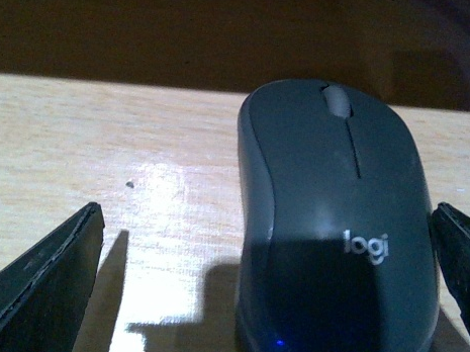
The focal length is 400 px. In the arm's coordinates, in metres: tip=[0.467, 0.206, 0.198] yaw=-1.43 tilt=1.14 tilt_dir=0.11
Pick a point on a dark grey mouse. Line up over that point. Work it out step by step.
Dark grey mouse: at (336, 215)
Going straight down, the gripper lands at: (260, 223)
Error right in the picture ~ 0.018 m
Error up in the picture ~ 0.001 m
Picture right, in the arm's axes = (cos(yaw), sin(yaw)) = (cos(-1.43), sin(-1.43)) = (0.140, -0.990)
Picture up, in the arm's axes = (-sin(yaw), cos(yaw)) = (0.990, 0.140)
Move = error right * picture right + error up * picture up = 0.018 * (0.140, -0.990) + 0.001 * (0.990, 0.140) = (0.004, -0.018) m
New position = tip + move = (0.467, 0.206) + (0.004, -0.018) = (0.471, 0.188) m
Distance to move = sqrt(0.004**2 + (-0.018)**2) = 0.018 m
Already lined up (within 0.02 m)? 0.018 < 0.02, so yes
